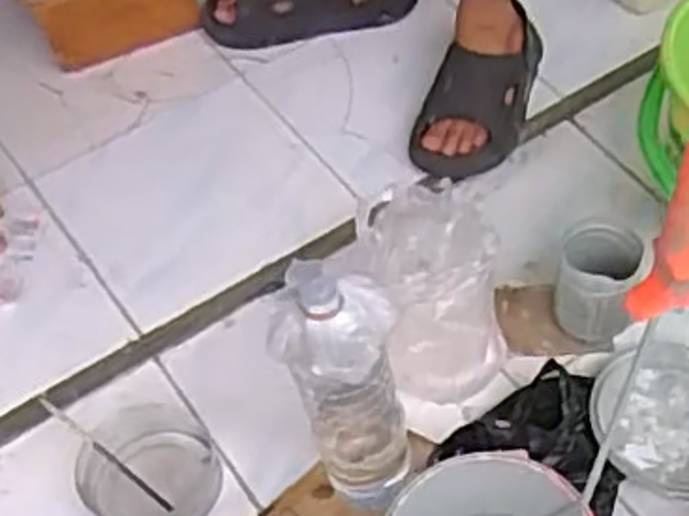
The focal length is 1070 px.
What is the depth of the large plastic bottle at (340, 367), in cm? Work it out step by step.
Opposite edges: (321, 261), (352, 500)
True size ≈ 21.1 cm
Size in the image = sqrt((352 - 321)^2 + (500 - 261)^2) = 241 px
Distance = focal length * true size / size in the image = 1070 * 21.1 / 241 = 93.7 cm
